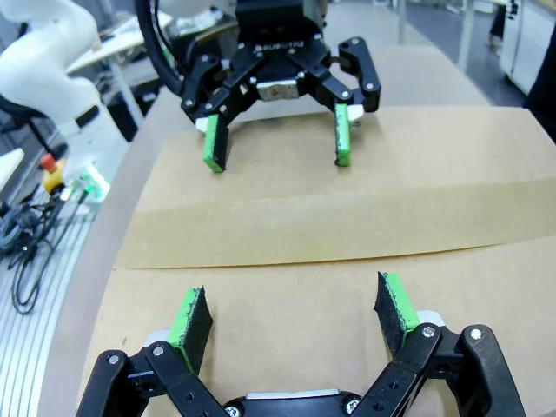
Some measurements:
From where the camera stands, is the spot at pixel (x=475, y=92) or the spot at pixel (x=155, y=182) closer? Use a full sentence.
Looking at the spot at pixel (x=475, y=92) and the spot at pixel (x=155, y=182), what sits nearer the lens is the spot at pixel (x=155, y=182).
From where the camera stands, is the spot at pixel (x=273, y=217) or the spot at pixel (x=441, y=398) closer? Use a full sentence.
Looking at the spot at pixel (x=273, y=217) and the spot at pixel (x=441, y=398), what sits nearer the lens is the spot at pixel (x=441, y=398).
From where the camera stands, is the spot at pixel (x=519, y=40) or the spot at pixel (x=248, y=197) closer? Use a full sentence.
Looking at the spot at pixel (x=519, y=40) and the spot at pixel (x=248, y=197), what sits nearer the lens is the spot at pixel (x=248, y=197).
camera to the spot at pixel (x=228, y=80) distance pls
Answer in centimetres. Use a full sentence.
The spot at pixel (x=228, y=80) appears at a camera distance of 22.2 cm.
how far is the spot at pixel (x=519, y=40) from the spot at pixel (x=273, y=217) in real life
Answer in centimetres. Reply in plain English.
Straight-line distance, the spot at pixel (x=273, y=217) to the spot at pixel (x=519, y=40): 252.9 cm.
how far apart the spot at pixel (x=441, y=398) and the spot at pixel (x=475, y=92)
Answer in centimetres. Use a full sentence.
The 3D distance between the spot at pixel (x=441, y=398) and the spot at pixel (x=475, y=92) comes to 51.1 cm.
